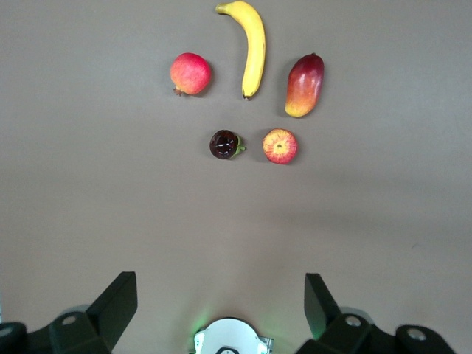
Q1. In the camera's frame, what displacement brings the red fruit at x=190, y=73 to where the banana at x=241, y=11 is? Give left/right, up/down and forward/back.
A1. Right 98 mm / up 119 mm / back 4 mm

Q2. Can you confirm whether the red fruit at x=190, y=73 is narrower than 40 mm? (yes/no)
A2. No

